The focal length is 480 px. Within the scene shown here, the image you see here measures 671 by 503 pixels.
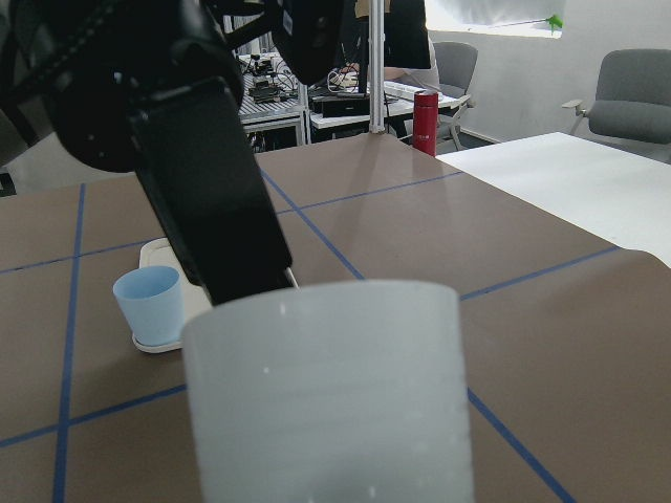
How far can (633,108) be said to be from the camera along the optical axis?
2451 mm

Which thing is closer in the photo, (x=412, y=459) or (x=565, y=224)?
(x=412, y=459)

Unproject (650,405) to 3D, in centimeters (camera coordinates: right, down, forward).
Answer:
(31.5, 15.6, 48.5)

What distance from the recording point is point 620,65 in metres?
2.483

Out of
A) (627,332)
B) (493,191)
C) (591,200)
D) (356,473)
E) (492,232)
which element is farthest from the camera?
(591,200)

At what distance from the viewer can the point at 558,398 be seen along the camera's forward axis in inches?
19.68

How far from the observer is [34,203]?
1.062 m

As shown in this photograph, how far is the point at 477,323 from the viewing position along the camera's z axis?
2.022ft

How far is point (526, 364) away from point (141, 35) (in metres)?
0.504

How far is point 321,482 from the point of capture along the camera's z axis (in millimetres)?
127

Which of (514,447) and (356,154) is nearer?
(514,447)

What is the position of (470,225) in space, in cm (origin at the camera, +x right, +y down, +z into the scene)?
(23.5, -4.2, 85.4)

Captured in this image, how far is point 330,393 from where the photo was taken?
0.126 meters

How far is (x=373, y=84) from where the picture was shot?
133.6cm

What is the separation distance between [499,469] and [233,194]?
368mm

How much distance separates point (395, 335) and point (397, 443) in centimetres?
2.9

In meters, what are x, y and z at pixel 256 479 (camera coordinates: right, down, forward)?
(-0.022, 0.062, 0.131)

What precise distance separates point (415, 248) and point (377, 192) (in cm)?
25.5

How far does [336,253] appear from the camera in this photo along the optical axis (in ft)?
2.617

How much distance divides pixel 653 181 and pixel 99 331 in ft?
4.309

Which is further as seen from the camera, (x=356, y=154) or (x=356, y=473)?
(x=356, y=154)

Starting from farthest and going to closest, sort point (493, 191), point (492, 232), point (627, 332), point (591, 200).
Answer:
1. point (591, 200)
2. point (493, 191)
3. point (492, 232)
4. point (627, 332)

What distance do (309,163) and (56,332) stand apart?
71.3cm
